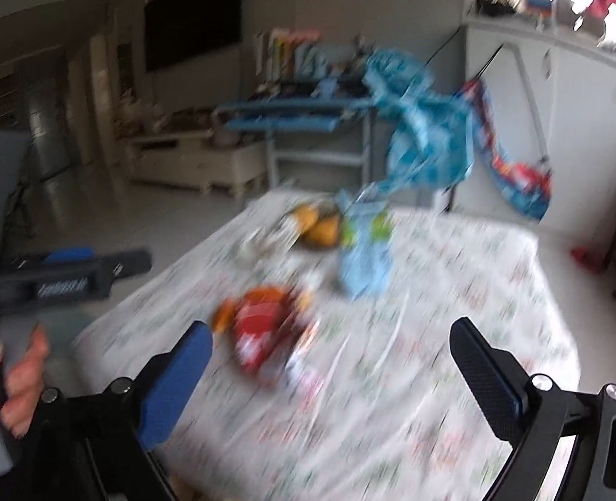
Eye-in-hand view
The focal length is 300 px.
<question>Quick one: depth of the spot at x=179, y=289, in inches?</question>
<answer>14.6 in from the camera.</answer>
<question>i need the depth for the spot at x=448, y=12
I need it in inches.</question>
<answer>Maybe 37.3 in.</answer>
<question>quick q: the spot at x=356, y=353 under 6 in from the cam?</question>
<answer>nope</answer>
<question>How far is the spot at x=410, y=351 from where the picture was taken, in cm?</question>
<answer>The spot at x=410, y=351 sits about 26.5 cm away.</answer>
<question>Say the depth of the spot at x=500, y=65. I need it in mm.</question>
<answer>Maybe 824 mm.</answer>
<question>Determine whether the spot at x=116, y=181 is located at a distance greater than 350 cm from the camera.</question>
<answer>nope</answer>
